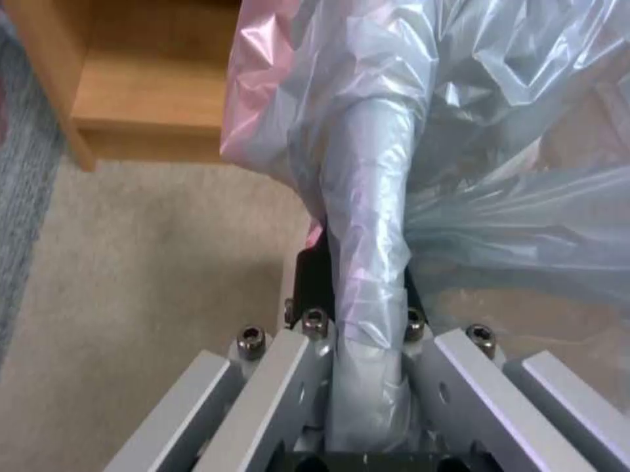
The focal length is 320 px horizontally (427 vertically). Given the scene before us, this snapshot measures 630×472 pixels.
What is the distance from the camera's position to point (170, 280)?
377mm

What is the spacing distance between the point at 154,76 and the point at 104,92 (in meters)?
0.059

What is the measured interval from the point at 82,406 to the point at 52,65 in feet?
0.851

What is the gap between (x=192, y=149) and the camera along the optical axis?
42.5 centimetres

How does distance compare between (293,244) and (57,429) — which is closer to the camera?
(57,429)

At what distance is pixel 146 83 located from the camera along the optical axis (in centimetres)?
39.7

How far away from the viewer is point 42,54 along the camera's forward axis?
0.309 m

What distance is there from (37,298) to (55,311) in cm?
2.3

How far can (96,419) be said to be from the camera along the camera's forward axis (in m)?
0.313

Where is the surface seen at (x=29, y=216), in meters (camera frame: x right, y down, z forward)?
(-0.337, -0.018, 0.375)

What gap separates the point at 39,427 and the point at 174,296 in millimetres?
147

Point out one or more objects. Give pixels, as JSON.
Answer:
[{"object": "bag", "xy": [367, 196]}]

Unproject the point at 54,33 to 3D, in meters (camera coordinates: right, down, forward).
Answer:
(-0.267, -0.156, 0.327)

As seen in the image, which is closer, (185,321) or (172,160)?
(185,321)

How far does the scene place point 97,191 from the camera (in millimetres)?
402

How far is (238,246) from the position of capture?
1.350 ft

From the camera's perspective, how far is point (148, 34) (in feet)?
1.411
